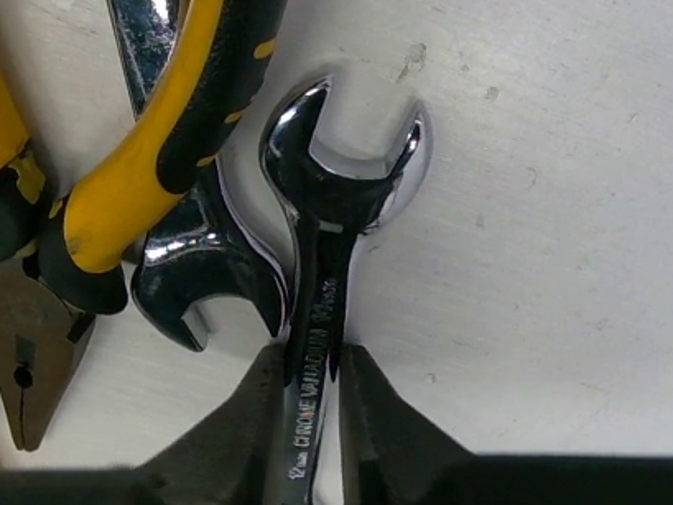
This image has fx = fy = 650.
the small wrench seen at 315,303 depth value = 13.3 cm
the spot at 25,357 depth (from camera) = 13.5 cm
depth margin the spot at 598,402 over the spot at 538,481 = 12.6 cm
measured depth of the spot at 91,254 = 11.0 cm
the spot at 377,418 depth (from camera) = 9.7 cm
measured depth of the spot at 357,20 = 10.2 cm
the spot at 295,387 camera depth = 14.8 cm
